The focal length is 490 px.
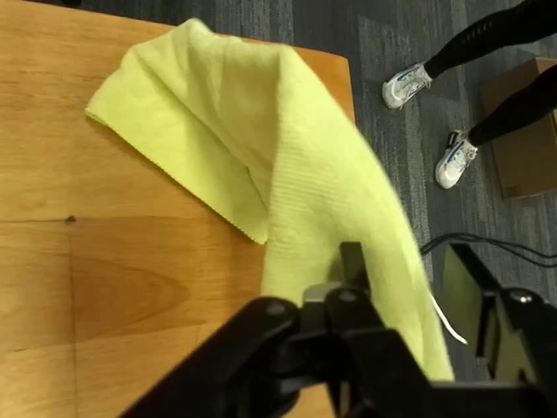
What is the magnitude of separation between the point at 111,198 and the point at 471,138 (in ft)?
5.11

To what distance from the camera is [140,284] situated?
32.8cm

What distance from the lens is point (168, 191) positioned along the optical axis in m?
0.34

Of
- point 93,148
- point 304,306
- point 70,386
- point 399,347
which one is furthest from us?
point 93,148

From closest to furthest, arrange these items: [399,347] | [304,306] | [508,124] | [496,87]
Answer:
[399,347], [304,306], [508,124], [496,87]

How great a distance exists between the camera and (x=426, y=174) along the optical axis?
1674 millimetres

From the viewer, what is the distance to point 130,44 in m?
0.35

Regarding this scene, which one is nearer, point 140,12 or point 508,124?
point 140,12

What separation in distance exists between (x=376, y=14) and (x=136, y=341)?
1.62 metres

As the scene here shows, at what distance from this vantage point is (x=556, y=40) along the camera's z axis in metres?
2.12

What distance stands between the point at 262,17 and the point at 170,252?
128.8cm

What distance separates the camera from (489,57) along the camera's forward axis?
1.92 meters

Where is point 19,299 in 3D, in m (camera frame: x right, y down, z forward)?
(-0.150, 0.053, 0.298)

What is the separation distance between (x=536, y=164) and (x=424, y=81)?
0.55 m

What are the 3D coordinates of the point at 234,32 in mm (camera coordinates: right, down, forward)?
(-127, -515, 1427)

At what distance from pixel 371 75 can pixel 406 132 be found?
0.23 meters

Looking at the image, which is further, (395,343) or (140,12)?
(140,12)

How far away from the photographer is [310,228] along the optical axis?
0.614 feet

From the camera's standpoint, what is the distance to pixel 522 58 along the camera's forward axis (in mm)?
2013

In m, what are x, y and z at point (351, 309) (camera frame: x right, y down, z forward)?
(0.018, 0.025, 0.120)

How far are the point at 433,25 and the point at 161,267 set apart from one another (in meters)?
1.77

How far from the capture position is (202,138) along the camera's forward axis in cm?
34.8

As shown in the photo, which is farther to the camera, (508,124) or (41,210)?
(508,124)
